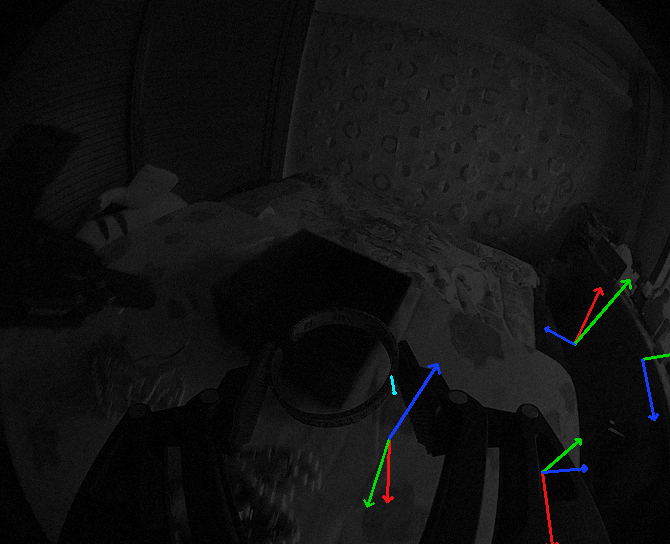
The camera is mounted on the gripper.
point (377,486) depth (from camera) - 5.4 inches
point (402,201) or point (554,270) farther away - Point (402,201)
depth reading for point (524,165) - 52.2 inches
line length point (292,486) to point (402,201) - 80.7 inches
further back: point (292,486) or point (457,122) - Point (457,122)
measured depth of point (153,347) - 7.3 inches
